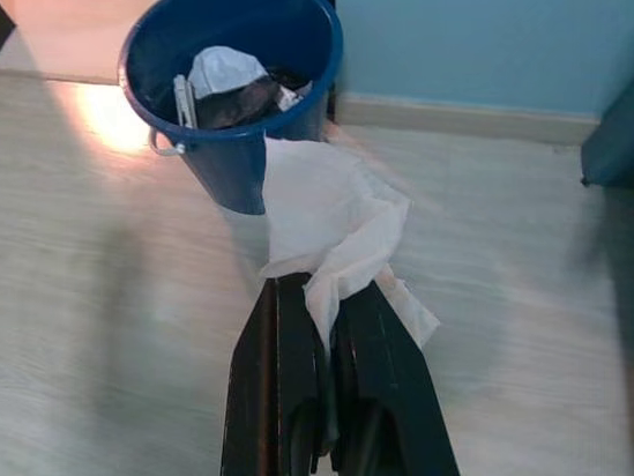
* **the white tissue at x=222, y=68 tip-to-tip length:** 107 millimeters
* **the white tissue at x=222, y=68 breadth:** 70 millimeters
